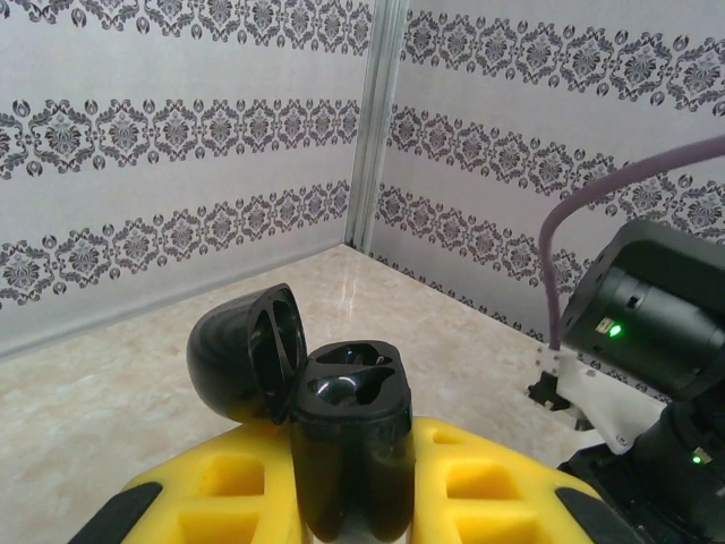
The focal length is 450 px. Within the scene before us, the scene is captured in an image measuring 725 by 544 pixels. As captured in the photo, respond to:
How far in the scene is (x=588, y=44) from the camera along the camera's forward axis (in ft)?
1.715

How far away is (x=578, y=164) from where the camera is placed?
1.862 feet

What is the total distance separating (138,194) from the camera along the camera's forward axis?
51.4 centimetres

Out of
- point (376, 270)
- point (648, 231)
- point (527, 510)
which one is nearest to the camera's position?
point (527, 510)

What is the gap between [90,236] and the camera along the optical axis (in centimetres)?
49.0

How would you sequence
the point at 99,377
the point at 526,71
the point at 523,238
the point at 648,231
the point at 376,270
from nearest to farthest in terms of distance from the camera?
the point at 648,231 < the point at 99,377 < the point at 526,71 < the point at 523,238 < the point at 376,270

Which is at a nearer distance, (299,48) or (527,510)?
(527,510)

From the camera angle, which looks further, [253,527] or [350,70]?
[350,70]

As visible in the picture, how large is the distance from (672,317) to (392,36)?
623 mm

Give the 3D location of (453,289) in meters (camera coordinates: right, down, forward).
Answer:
(0.166, 0.023, 0.749)

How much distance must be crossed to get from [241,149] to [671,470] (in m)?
0.555

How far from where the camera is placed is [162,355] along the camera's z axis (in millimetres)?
476

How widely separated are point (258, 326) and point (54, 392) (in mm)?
433

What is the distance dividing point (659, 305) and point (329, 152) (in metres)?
0.597

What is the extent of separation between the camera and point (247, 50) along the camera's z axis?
1.782ft

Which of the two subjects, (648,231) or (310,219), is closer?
(648,231)

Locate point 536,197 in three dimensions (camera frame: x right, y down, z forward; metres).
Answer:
(0.251, -0.108, 0.615)

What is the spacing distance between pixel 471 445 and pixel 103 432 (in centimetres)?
39.9

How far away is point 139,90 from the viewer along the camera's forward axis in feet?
1.542

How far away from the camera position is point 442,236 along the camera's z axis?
734 mm

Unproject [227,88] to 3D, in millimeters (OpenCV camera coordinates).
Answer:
(-157, -229, 544)

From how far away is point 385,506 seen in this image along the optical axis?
0.229 ft
